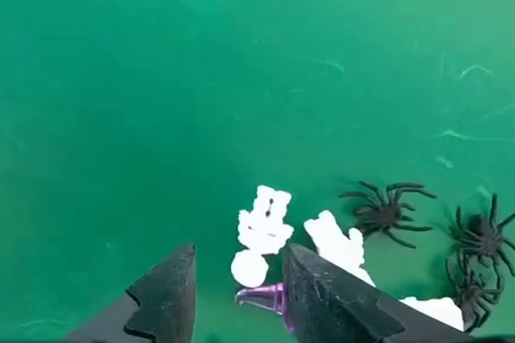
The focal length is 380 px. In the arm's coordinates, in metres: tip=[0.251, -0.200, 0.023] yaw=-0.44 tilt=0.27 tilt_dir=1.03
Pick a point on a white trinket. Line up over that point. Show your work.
White trinket: at (259, 231)
Spot straight below the gripper: (240, 246)
Error right in the image ≈ 0.007 m
Error up in the image ≈ 0.006 m
Image right, in the arm's axes = (cos(yaw), sin(yaw)) = (cos(-0.44), sin(-0.44)) = (0.905, -0.426)
Image up, in the arm's axes = (-sin(yaw), cos(yaw)) = (0.426, 0.905)
Move = error right × image right + error up × image up = 0.007 × (0.905, -0.426) + 0.006 × (0.426, 0.905) = (0.009, 0.002) m
Target = tip + move = (0.251, -0.200) + (0.009, 0.002) = (0.260, -0.198) m
Length of the move = √(0.009² + 0.002²) = 0.009 m
Lined up to begin with (within 0.02 m)? 0.009 < 0.02, so yes
